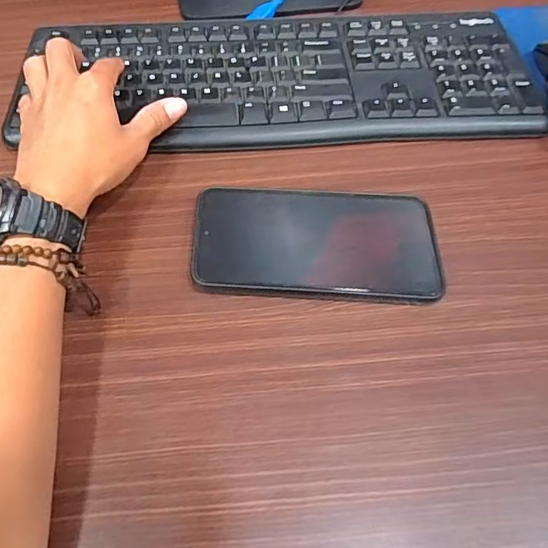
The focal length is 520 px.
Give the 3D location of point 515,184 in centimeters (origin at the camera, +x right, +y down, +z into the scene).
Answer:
(17.6, -7.3, 41.4)

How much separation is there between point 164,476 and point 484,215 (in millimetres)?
278

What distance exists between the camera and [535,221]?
0.401m

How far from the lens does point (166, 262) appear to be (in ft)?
1.183

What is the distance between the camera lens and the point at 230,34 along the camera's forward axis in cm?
44.8

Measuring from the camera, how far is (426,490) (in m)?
0.314

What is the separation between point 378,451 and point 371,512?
29 millimetres

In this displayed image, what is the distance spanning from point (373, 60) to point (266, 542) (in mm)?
363

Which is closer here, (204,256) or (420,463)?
(420,463)

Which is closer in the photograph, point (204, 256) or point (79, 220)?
point (79, 220)

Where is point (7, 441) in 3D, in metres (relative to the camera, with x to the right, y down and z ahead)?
(-0.126, 0.076, 0.246)

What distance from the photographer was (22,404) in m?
0.257

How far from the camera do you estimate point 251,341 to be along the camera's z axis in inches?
13.38

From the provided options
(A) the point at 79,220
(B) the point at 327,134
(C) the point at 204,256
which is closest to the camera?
(A) the point at 79,220

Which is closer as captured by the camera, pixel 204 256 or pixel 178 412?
pixel 178 412

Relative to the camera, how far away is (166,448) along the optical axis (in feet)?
1.013

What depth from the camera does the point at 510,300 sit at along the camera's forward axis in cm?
37.2

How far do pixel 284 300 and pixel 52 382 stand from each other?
150 mm

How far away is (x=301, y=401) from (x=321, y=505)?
0.051 meters

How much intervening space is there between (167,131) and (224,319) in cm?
15.6

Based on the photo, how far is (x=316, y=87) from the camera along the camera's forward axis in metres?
0.423

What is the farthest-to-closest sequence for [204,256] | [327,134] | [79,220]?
1. [327,134]
2. [204,256]
3. [79,220]

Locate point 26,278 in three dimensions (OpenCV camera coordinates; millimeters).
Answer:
(-136, 1, 271)
